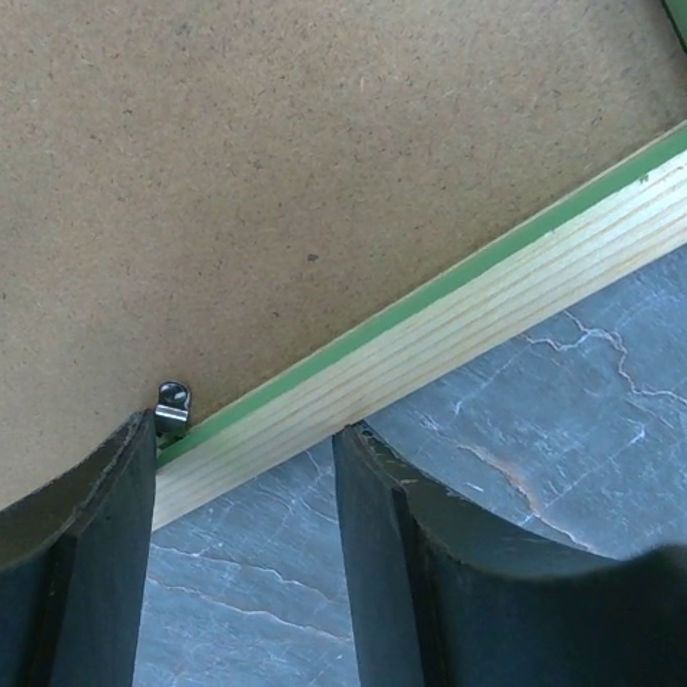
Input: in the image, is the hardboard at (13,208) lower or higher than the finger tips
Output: higher
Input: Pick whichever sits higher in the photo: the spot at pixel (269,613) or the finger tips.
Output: the finger tips
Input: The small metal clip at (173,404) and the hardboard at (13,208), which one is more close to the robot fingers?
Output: the small metal clip
